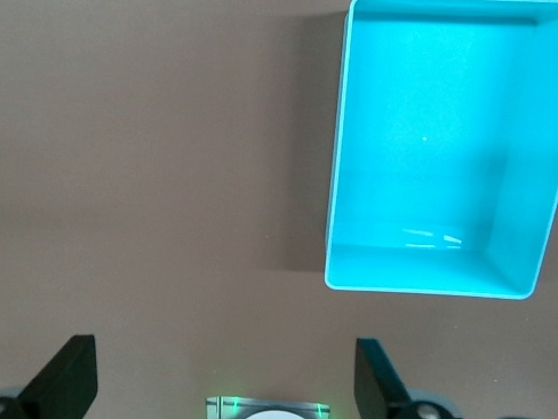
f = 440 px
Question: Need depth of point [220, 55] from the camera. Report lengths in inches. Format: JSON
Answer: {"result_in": 20.7}

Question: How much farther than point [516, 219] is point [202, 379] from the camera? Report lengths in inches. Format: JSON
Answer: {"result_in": 6.2}

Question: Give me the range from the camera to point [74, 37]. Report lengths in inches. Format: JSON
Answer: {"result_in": 20.3}

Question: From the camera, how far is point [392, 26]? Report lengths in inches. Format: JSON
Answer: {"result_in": 20.2}

